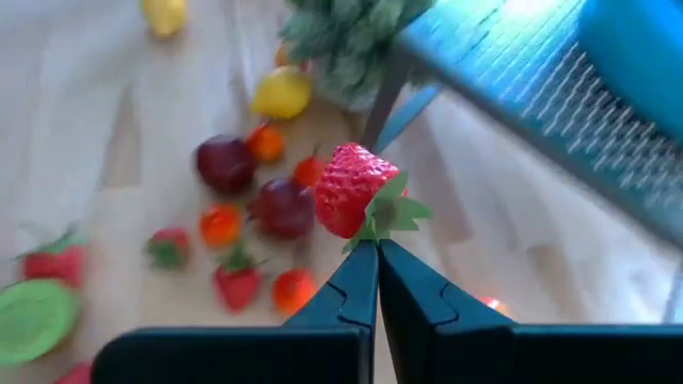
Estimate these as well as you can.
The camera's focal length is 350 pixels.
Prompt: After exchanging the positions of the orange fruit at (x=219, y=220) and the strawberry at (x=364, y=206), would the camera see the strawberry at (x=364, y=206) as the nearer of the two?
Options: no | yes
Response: no

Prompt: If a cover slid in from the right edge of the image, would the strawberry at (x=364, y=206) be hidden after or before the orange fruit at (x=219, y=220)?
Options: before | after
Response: before

